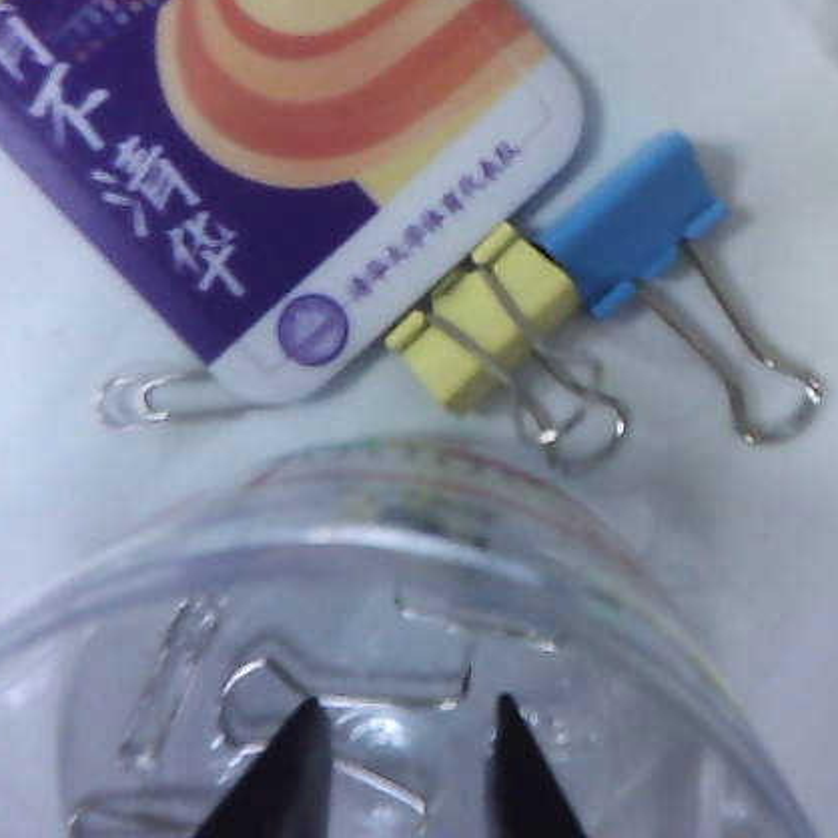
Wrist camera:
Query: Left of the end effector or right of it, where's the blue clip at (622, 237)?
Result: right
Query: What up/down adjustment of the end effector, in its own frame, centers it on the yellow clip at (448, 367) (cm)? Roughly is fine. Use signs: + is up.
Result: +1
